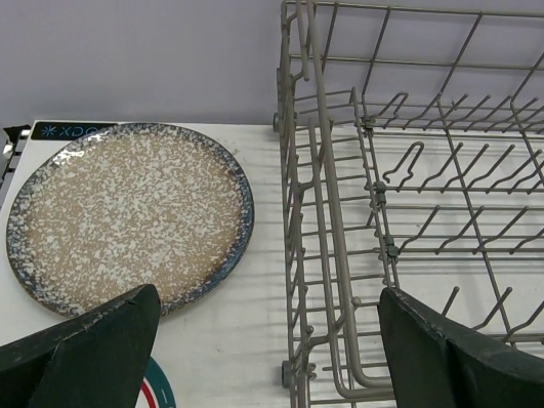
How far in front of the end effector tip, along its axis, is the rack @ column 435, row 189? I'd say 30.4 centimeters.
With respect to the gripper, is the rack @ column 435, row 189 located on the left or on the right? Right.
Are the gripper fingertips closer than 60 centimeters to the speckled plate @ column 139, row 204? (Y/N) Y
